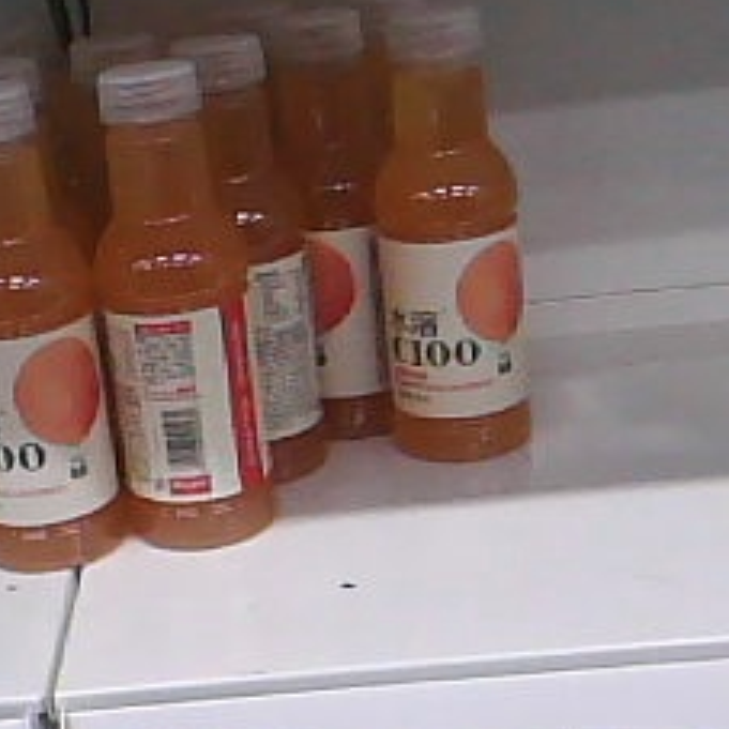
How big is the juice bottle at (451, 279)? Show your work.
Actual size ≈ 19.8 cm
Edges: (431, 7), (465, 458)
Size in pixels = √((465 − 431)² + (458 − 7)²) = 452 px
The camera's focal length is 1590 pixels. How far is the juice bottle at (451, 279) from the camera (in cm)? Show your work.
Distance = focal length × actual size ÷ size in pixels = 1590 × 19.8 ÷ 452 = 69.7 cm
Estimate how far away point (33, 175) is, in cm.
62.3
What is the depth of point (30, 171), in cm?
62.2
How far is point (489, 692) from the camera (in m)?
0.557
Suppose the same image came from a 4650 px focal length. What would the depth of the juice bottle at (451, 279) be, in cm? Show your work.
Distance = focal length × actual size ÷ size in pixels = 4650 × 19.8 ÷ 452 = 203.7 cm
